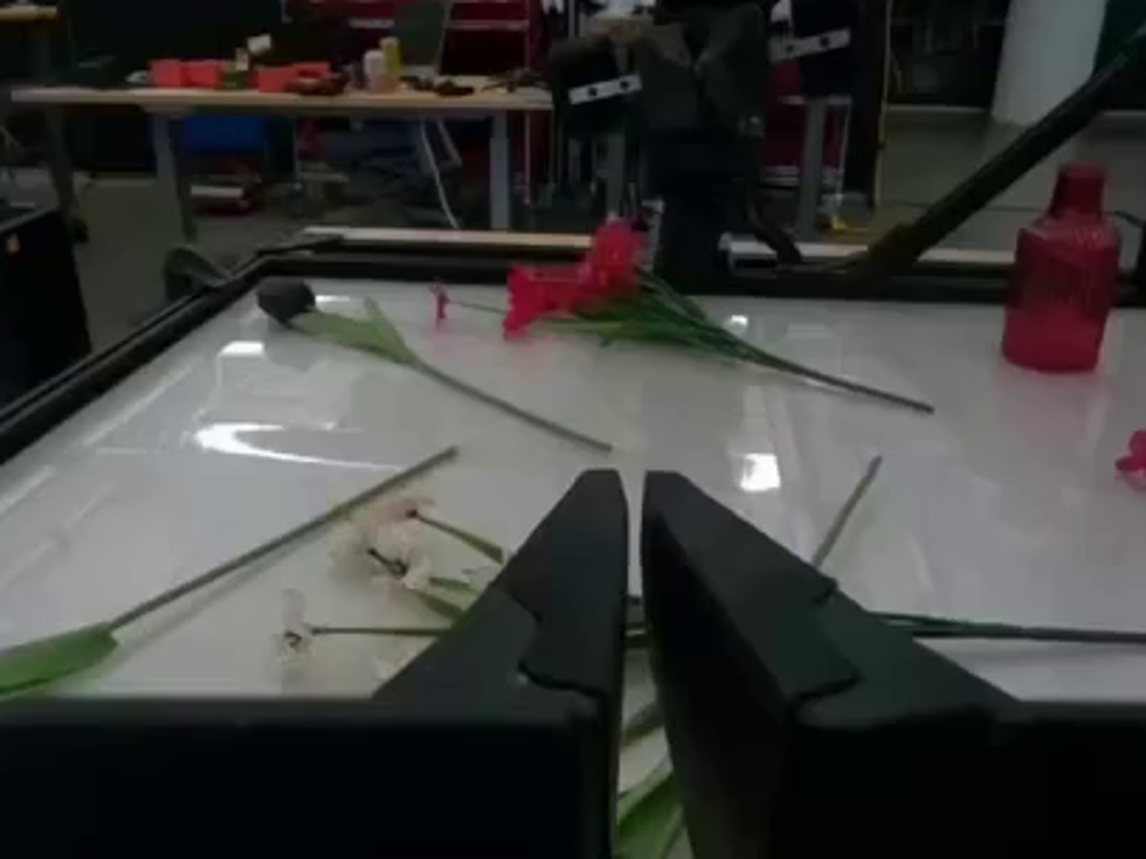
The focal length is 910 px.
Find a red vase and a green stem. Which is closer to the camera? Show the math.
Red vase: at (1068, 249), depth ≈ 56.8 cm
Green stem: at (418, 468), depth ≈ 47.4 cm
Comparison: 47.4 < 56.8
Closer: green stem
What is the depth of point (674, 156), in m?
0.705
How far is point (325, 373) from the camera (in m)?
0.598
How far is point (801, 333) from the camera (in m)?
0.661
